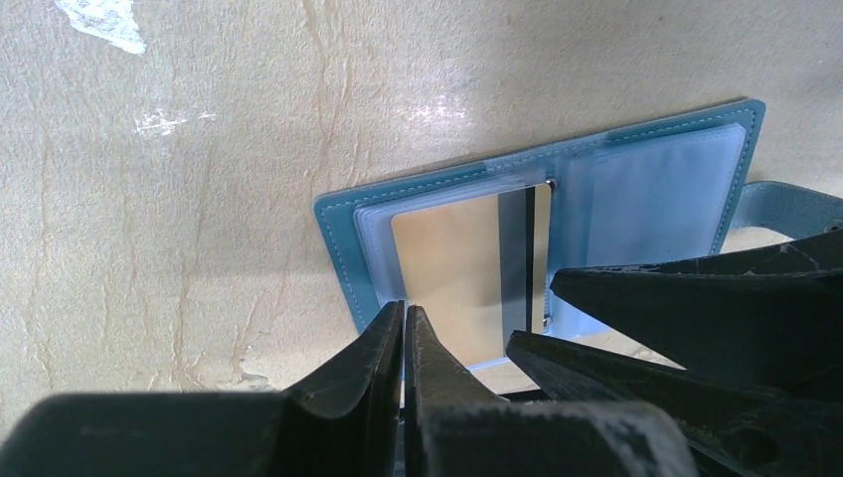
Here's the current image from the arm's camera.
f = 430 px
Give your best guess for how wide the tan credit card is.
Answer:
2.2 inches.
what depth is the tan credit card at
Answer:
6.9 inches.
